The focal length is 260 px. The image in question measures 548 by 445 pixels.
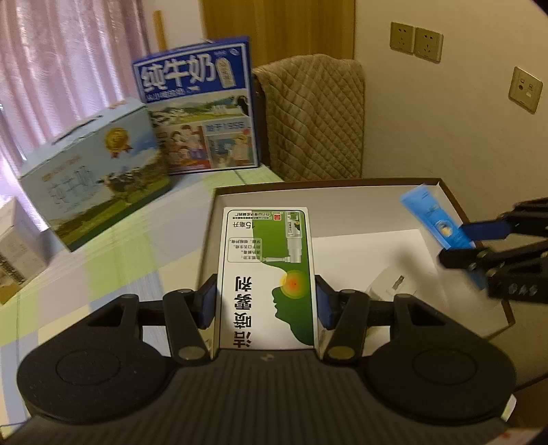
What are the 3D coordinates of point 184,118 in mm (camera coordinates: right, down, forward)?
(-166, -199, 466)

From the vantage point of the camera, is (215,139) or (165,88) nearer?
(165,88)

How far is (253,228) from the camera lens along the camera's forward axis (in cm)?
15.0

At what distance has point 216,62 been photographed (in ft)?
1.278

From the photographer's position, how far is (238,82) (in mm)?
421

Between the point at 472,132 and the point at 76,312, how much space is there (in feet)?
3.212

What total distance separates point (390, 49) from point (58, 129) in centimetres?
150.9

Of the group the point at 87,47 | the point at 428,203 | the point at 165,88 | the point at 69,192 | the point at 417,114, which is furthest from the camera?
the point at 87,47

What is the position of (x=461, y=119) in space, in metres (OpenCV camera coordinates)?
(0.526, -0.266, 0.510)

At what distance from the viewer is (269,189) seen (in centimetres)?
34.2

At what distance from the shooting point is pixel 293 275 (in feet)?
0.440

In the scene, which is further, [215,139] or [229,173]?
[229,173]

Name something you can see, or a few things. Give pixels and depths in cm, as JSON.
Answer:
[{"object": "flat white sheet", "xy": [370, 253], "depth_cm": 38.7}, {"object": "small pale packet", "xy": [394, 284], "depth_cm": 30.9}, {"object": "green-and-white cardboard medicine box", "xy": [268, 274], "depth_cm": 13.5}, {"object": "checked counter", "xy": [113, 274], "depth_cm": 38.5}]

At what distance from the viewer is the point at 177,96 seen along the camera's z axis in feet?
1.413

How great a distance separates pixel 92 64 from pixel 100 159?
970mm

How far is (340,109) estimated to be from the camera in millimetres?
726

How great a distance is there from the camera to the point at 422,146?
666 millimetres

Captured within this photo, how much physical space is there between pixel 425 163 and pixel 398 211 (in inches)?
17.81
